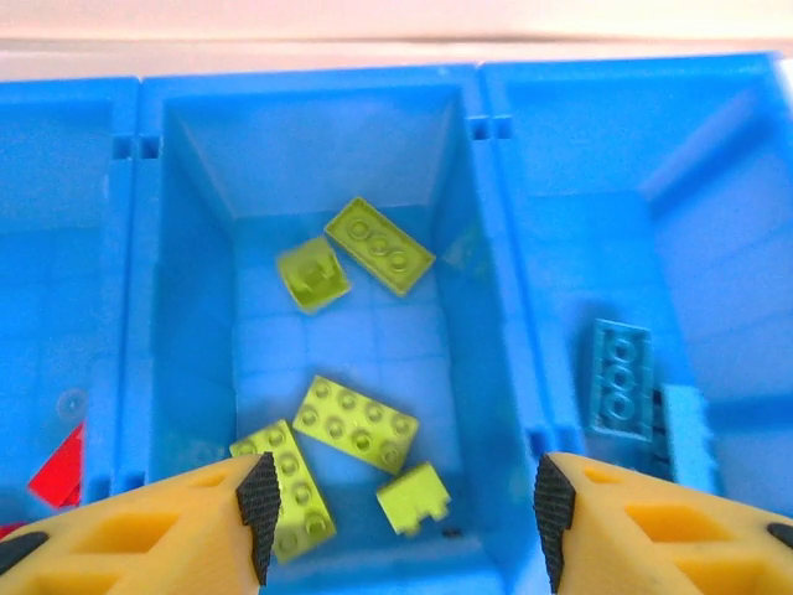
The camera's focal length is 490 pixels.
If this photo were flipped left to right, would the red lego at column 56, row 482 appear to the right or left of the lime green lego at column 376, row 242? right
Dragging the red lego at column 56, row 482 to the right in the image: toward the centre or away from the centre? toward the centre
